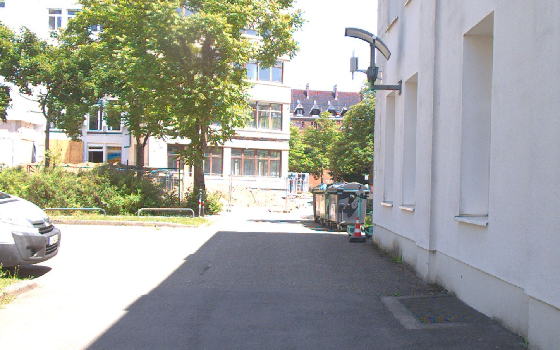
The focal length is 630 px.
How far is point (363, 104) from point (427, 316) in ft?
197

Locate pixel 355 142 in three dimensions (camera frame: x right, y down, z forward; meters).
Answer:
(8.04, -3.25, 66.01)

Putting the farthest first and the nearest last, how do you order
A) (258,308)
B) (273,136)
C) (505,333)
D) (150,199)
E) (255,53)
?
1. (273,136)
2. (255,53)
3. (150,199)
4. (258,308)
5. (505,333)

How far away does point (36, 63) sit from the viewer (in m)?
24.0

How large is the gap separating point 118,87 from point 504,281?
900 inches

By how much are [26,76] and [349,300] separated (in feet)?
66.6

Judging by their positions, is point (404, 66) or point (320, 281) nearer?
point (320, 281)

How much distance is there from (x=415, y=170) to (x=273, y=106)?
47.2m

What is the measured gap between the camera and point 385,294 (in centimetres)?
830

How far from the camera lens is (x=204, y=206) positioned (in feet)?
83.7

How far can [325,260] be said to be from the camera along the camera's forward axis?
11842 mm

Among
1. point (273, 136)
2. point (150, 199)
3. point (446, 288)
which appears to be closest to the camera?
point (446, 288)

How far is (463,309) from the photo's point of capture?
729 cm

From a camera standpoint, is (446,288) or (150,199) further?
(150,199)

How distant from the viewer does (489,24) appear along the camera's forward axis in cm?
748

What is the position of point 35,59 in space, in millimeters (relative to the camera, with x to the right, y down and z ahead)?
(-9187, -4165, 24146)

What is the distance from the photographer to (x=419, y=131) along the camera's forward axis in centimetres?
1043

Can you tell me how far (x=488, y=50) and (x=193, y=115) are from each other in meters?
17.9

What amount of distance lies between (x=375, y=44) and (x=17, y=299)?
7693 millimetres

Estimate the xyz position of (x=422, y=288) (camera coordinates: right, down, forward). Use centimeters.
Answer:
(201, 153, 872)

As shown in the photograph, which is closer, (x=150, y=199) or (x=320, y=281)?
(x=320, y=281)

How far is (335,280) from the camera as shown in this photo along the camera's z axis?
950cm

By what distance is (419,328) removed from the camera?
6468 millimetres
